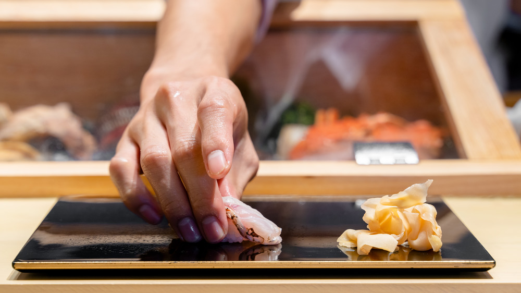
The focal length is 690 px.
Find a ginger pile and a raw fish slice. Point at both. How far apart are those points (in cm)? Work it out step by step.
Ginger pile: pixel (397, 222), depth ≈ 40.6 cm
Raw fish slice: pixel (249, 224), depth ≈ 42.1 cm
Offset across the image ≈ 8.7 cm
Depth offset = 42.1 − 40.6 = 1.5 cm
Distance = √(offset across the image² + depth offset²) = √(8.7² + 1.5²) = 8.8 cm
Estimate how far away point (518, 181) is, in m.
0.536
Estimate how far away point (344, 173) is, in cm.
53.5
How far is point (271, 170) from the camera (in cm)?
54.5
